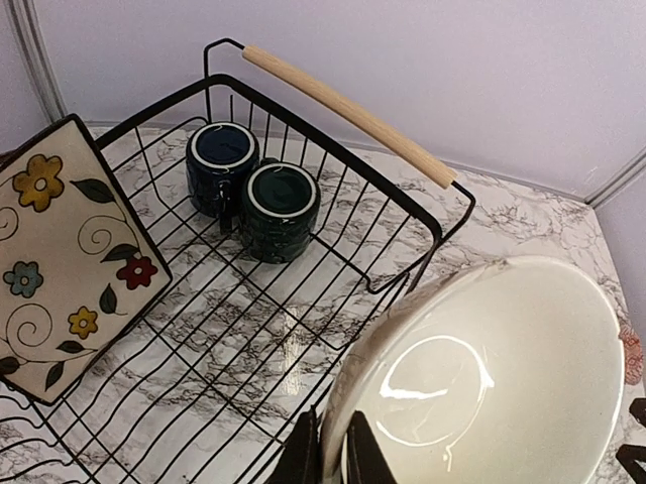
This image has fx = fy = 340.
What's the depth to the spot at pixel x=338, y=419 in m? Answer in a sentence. The camera is separated from the spot at pixel x=338, y=419 by 0.08 m.
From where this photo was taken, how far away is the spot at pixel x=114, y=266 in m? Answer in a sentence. The distance from the camera to the spot at pixel x=114, y=266 is 0.29 m.
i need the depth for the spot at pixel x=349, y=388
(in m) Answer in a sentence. The estimated depth of the spot at pixel x=349, y=388 from the camera is 0.08 m.
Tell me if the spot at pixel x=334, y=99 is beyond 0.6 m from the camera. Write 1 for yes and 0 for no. 0
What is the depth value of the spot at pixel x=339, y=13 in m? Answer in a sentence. Judging by eye, the spot at pixel x=339, y=13 is 0.36 m from the camera.
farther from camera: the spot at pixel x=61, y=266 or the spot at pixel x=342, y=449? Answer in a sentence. Of the spot at pixel x=61, y=266 and the spot at pixel x=342, y=449, the one sitting further away is the spot at pixel x=61, y=266.
